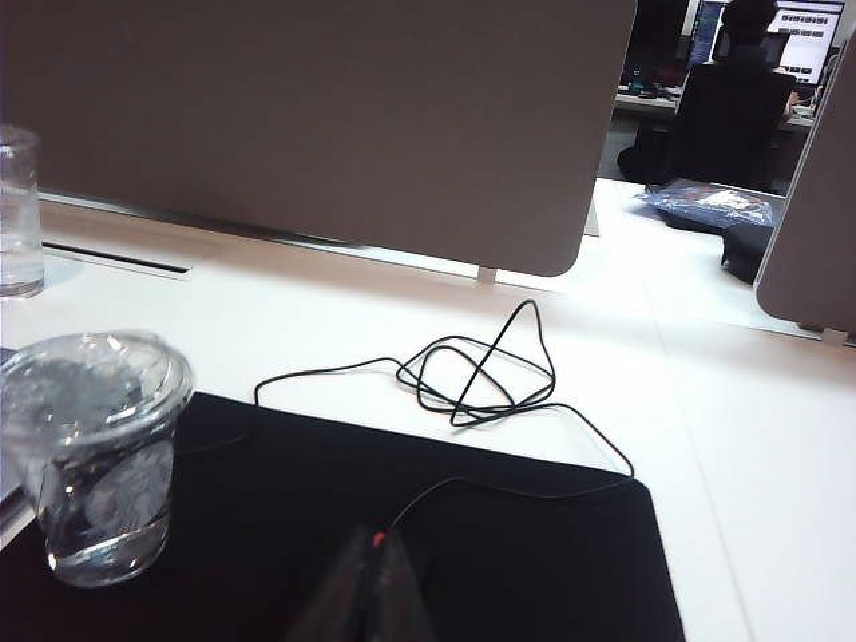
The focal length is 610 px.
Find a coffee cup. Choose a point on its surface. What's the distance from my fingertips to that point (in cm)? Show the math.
Where the fingertips would meet: pixel (378, 555), depth ≈ 9.6 cm
Coffee cup: pixel (94, 455), depth ≈ 26.2 cm
Ahead = object depth - fingertip depth = 26.2 - 9.6 = 16.6 cm
Right of the fingertips ≈ -13.8 cm
Down from the fingertips ≈ 2.1 cm
Straight-line distance = √(ahead² + right² + down²) = √(16.6² + (-13.8)² + 2.1²) = 21.7 cm
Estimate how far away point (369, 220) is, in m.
0.74
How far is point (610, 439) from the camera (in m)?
0.49
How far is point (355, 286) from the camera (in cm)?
69.4
